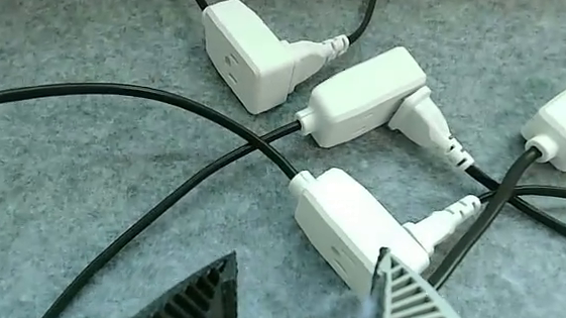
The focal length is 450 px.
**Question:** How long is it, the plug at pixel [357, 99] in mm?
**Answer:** approximately 55 millimetres

